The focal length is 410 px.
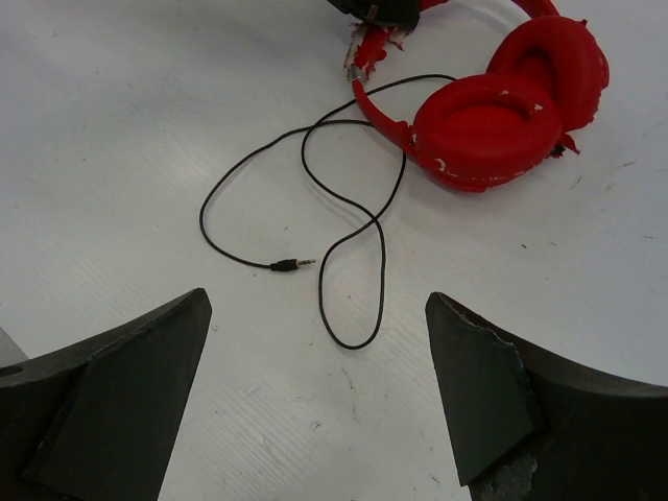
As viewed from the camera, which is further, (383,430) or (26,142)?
(26,142)

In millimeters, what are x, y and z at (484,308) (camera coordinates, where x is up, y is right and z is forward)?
(-37, 107, 290)

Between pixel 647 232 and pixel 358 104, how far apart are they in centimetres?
24.0

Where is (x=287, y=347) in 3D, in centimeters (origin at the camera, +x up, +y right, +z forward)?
(-6.4, -3.3, 29.0)

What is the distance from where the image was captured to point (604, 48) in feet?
1.135

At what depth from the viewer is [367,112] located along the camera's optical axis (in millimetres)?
327

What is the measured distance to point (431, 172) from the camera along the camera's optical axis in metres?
0.298

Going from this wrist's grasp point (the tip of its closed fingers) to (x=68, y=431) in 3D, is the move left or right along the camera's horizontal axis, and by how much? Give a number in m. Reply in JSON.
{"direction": "left", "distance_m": 0.040}

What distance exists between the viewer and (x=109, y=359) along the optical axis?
84mm

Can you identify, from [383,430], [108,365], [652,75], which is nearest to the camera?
[108,365]

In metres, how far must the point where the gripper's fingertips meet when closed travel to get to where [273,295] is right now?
0.157

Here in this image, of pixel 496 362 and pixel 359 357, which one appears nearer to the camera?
pixel 496 362

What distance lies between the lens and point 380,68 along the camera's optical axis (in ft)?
1.157

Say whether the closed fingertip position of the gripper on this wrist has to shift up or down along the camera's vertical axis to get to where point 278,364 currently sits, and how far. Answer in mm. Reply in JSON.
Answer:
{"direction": "down", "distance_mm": 59}

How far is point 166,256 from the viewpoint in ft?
1.033

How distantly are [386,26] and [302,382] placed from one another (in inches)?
11.44

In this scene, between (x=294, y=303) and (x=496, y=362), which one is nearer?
(x=496, y=362)

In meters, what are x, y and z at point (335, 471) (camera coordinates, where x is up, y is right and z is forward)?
(-0.140, 0.001, 0.265)

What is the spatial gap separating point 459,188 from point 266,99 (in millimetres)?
180

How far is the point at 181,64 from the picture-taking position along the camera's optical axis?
0.366 m

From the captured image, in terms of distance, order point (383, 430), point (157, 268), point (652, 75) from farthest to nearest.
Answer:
point (652, 75) > point (157, 268) > point (383, 430)

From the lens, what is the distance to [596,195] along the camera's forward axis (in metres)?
0.310

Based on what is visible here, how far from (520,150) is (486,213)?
0.064 metres

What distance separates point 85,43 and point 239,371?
34.0 centimetres

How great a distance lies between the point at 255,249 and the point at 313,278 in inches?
1.99

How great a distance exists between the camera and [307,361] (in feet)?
0.940

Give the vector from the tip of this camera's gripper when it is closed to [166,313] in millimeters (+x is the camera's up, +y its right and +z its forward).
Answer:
(0, -41, -34)
